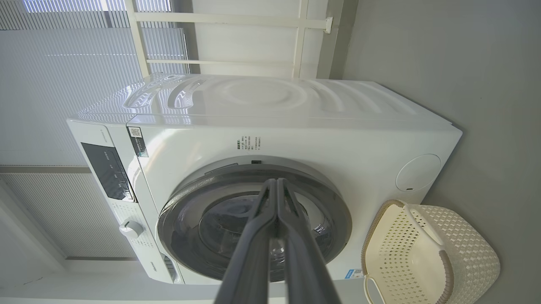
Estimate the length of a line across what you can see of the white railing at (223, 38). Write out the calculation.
Actual span ≈ 75.6 cm
Edges: (133, 38), (304, 38)
Span in pixels = 304 - 133 = 171 px
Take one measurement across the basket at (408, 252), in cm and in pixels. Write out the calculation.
Actual span ≈ 27.8 cm
Edges: (362, 252), (494, 252)
Span in pixels = 494 - 362 = 132 px
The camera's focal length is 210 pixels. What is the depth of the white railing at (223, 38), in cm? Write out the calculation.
Depth = focal length * actual span / span in pixels = 210 * 75.6 / 171 = 92.8 cm
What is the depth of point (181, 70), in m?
1.046
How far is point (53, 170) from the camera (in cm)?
128.2
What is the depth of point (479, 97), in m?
0.383
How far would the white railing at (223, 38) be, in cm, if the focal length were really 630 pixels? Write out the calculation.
Depth = focal length * actual span / span in pixels = 630 * 75.6 / 171 = 278.5 cm
